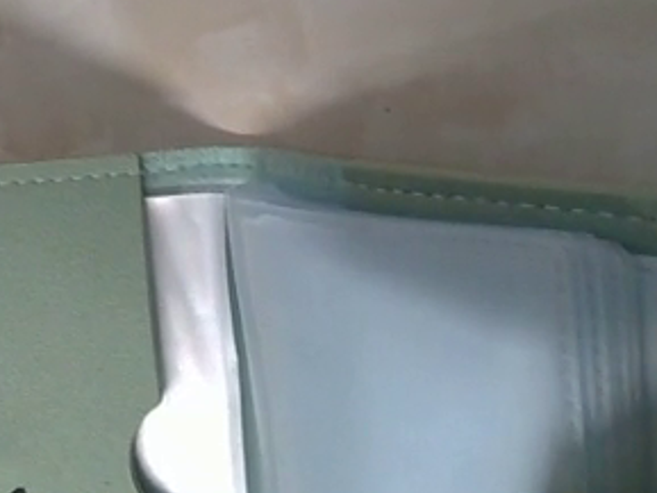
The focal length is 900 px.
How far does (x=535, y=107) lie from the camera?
0.112 metres

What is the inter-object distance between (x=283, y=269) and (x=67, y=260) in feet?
0.132

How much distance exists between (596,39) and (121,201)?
74 mm

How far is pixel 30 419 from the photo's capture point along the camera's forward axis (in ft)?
0.496

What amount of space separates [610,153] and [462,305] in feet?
0.083

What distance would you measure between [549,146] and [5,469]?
0.107 m

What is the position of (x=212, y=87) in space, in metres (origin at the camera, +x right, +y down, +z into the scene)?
(-0.018, -0.025, 0.138)

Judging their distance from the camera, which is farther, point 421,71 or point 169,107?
point 169,107

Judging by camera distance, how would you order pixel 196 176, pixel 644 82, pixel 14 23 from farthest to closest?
pixel 14 23
pixel 196 176
pixel 644 82

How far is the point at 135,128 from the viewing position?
0.150m

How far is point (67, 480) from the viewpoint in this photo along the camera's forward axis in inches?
6.08

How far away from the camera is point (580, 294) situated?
4.04 inches

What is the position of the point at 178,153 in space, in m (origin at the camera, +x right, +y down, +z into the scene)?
(-0.024, -0.015, 0.140)

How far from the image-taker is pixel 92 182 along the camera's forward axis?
138 millimetres

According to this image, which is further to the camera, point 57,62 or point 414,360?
point 57,62

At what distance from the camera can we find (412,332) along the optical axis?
0.113 m

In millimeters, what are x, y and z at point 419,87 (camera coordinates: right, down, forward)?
(12, -21, 120)

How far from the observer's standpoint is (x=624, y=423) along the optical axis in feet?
0.345

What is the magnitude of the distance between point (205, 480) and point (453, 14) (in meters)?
0.085

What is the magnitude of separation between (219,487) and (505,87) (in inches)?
3.15

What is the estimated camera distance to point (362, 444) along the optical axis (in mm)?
121

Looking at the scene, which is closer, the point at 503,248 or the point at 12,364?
the point at 503,248

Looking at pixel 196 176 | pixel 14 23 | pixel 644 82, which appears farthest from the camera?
pixel 14 23
